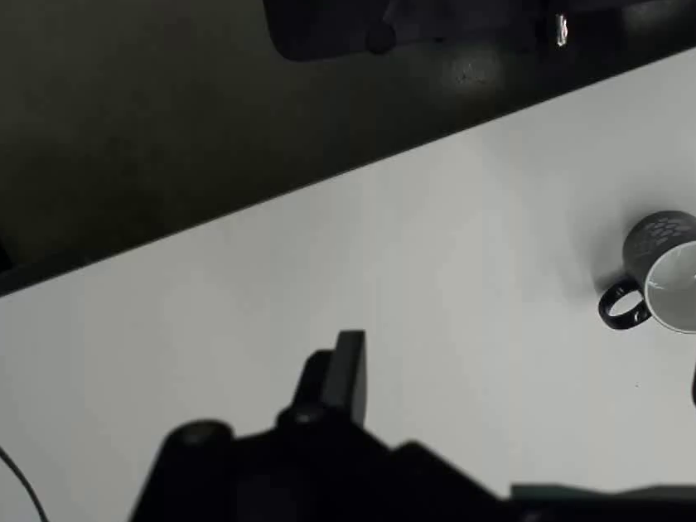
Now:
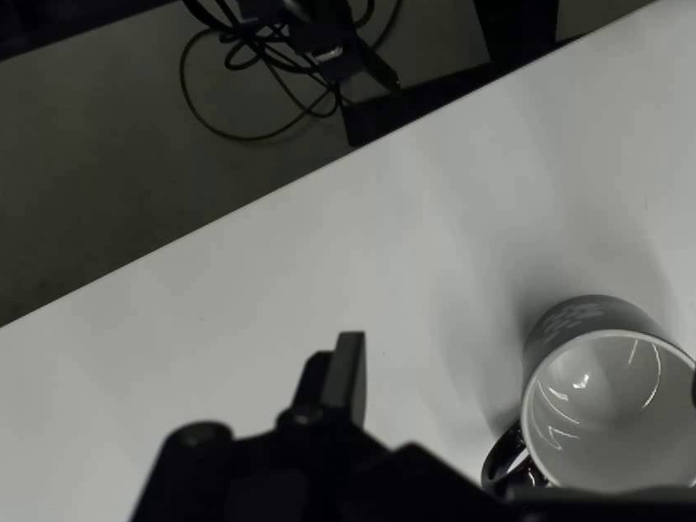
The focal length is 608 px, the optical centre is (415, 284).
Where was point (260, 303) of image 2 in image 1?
[450, 201]
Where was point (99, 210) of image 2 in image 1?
[163, 72]
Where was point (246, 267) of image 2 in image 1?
[442, 176]
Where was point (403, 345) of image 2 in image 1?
[546, 234]
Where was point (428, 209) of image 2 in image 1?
[575, 148]
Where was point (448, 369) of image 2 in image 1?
[573, 251]
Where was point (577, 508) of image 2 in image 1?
on the gripper
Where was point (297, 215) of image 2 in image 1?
[484, 145]
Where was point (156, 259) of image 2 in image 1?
[375, 166]
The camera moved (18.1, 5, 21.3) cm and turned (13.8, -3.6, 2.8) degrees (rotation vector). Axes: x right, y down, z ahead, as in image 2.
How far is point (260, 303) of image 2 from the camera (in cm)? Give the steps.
Match in image 1: (450, 201)
Lens distortion: small
With the camera's turn undone = (450, 201) rotated by (-13.8, 3.6, -2.8) degrees = (488, 346)
Disparity in x = 488 - 260 = 228 px
Pixels from centre = 488 - 415 = 73 px
Depth = (focal length * move right - pixels from centre * move ahead) / disparity = (608 * 18.1 - 73 * 21.3) / 228 = (11004.8 - 1554.9) / 228 = 9449.9 / 228 = 41.4 cm
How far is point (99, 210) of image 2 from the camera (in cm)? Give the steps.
Match in image 1: (163, 72)
Lens distortion: small
With the camera's turn undone = (163, 72) rotated by (-13.8, 3.6, -2.8) degrees = (212, 240)
Disparity in x = 212 - 99 = 113 px
Pixels from centre = 212 - 415 = -203 px
Depth = (focal length * move right - pixels from centre * move ahead) / disparity = (608 * 18.1 - (-203) * 21.3) / 113 = (11004.8 - (-4323.9)) / 113 = 15328.7 / 113 = 135.7 cm
